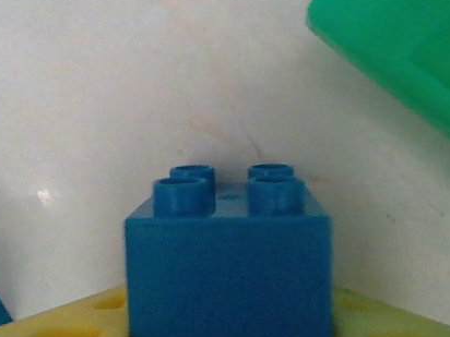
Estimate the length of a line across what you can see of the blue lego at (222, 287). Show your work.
Actual span ≈ 3.2 cm
Opposite edges: (128, 287), (331, 287)
Span in the image = 331 - 128 = 203 px
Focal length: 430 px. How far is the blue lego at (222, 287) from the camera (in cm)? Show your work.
Depth = focal length · actual span / span in the image = 430 · 3.2 / 203 = 6.8 cm
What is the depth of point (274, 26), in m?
0.093
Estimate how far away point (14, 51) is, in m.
0.102
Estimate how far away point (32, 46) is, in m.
0.101
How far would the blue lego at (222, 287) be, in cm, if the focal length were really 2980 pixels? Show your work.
Depth = focal length · actual span / span in the image = 2980 · 3.2 / 203 = 47.0 cm
